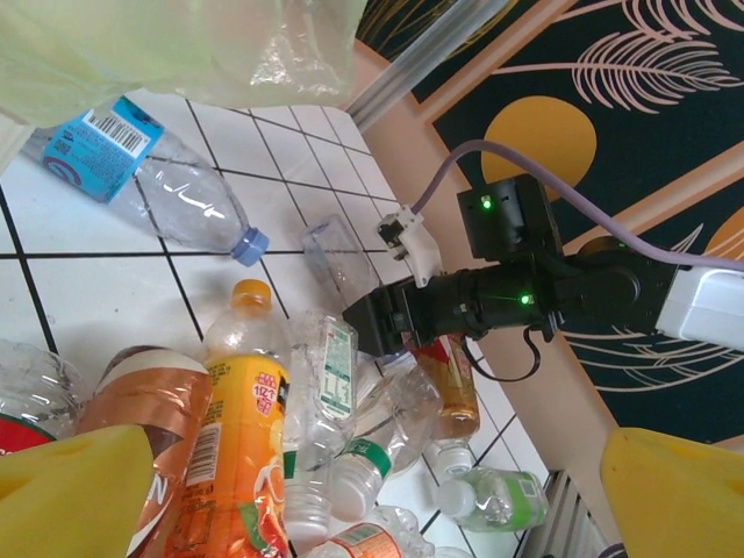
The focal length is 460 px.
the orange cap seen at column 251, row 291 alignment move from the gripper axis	Left: 93 millimetres, down: 90 millimetres
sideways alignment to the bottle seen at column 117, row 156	Left: 169 millimetres
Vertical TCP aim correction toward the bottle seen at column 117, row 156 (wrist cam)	Up
